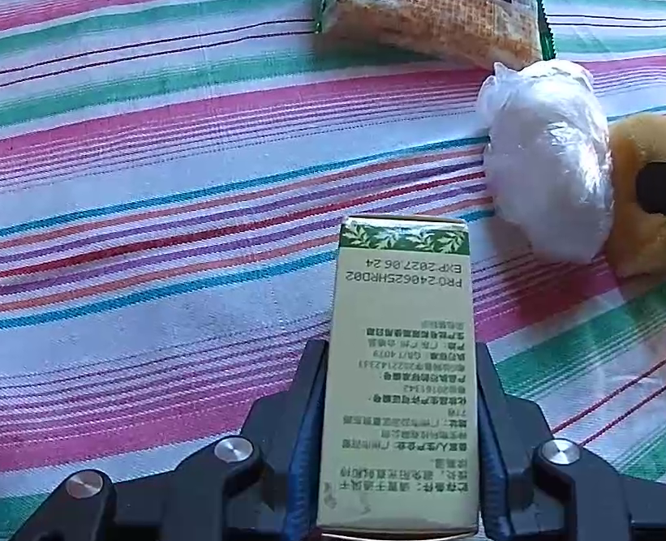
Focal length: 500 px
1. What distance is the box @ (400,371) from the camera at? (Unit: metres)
0.096 m
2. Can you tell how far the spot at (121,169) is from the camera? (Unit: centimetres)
14.8 cm
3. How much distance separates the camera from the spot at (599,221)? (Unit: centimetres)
13.4 cm
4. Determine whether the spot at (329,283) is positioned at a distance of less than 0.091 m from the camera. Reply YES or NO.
NO
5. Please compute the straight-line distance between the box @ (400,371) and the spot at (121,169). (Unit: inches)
4.3 in
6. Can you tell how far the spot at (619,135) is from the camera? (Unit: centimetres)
14.1 cm
